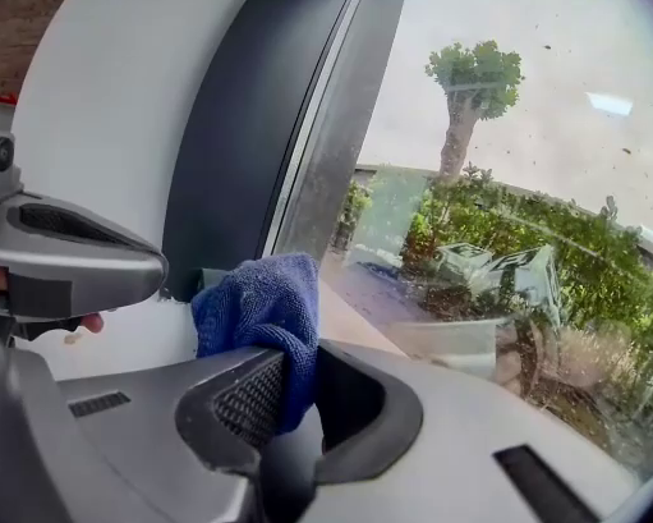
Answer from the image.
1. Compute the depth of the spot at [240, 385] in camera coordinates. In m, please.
0.062 m
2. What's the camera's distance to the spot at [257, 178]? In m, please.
0.195 m
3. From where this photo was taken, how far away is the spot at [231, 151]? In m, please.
0.166 m
